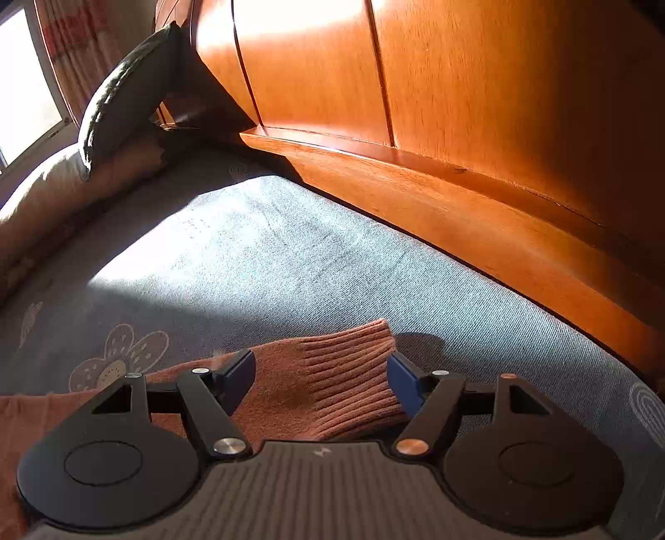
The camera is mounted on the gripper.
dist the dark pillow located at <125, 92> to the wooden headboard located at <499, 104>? approximately 0.750 metres
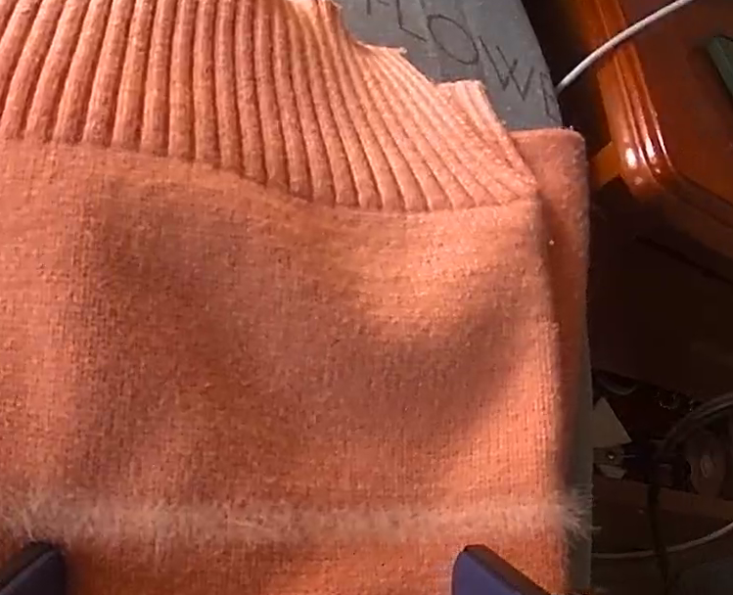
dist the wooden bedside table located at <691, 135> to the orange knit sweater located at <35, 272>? approximately 0.302 metres
